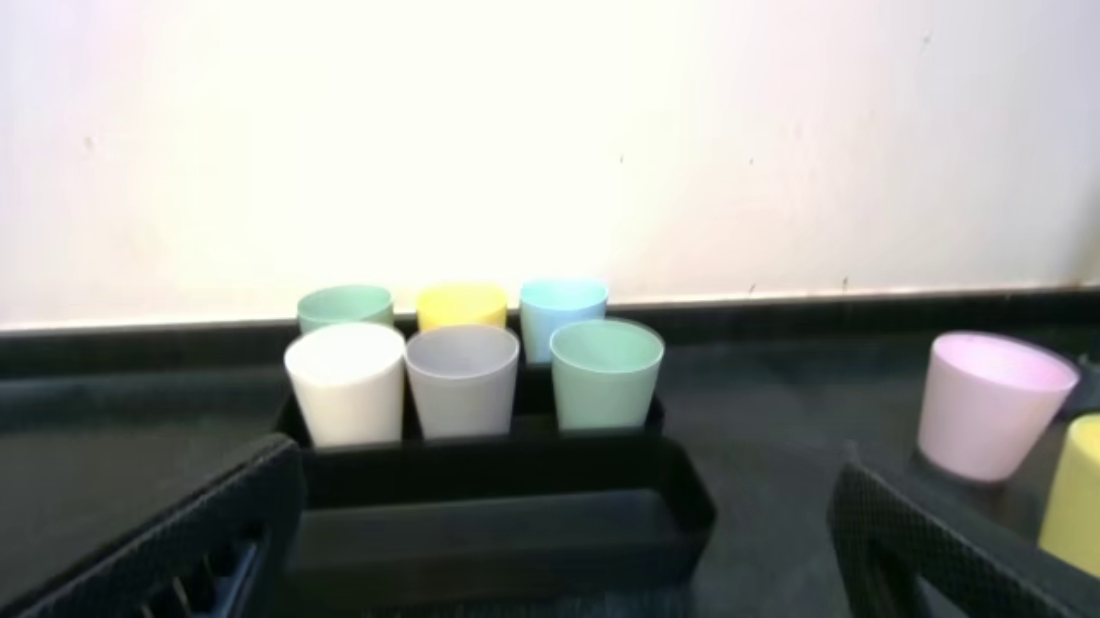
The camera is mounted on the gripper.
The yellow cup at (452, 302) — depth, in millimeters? 468 mm
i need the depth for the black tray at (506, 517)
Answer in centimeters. 35.1 cm
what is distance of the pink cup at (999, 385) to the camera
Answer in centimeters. 34.7 cm
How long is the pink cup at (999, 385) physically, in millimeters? 105 mm
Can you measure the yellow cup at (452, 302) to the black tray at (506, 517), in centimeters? 18.8 cm
